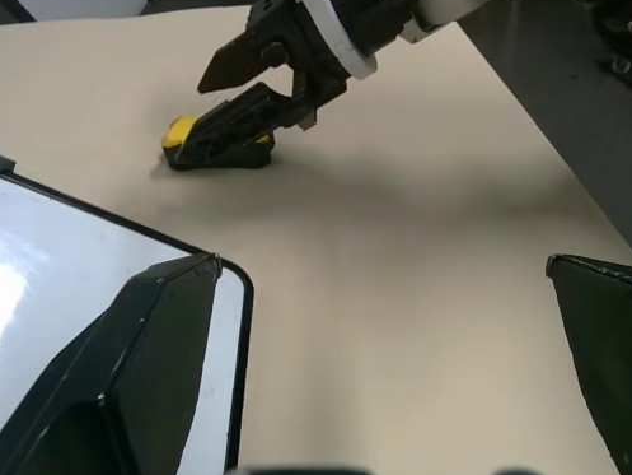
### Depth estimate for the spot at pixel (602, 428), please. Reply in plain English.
Close to 0.081 metres.

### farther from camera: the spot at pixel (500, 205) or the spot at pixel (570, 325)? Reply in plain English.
The spot at pixel (500, 205) is further away.

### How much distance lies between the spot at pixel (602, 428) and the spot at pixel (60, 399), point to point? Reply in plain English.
Around 0.081 metres, point to point.

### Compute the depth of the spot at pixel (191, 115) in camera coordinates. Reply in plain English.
It's 0.370 metres away.

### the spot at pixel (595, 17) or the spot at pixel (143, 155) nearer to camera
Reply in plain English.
That's the spot at pixel (595, 17).

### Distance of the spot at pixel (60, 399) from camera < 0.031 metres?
no

